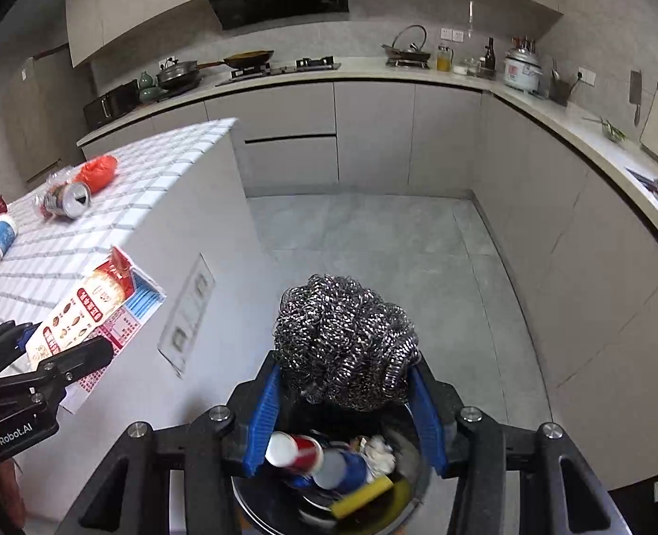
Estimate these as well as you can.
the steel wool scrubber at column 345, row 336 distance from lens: 0.101 m
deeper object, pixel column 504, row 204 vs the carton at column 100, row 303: Pixel column 504, row 204
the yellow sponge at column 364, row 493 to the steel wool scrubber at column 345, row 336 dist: 0.375 m
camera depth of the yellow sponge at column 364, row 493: 0.321 m
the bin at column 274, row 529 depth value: 0.213 m
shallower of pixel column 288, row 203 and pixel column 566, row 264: Pixel column 566, row 264
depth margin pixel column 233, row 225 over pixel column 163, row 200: 0.276 m
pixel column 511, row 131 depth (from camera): 1.058 m
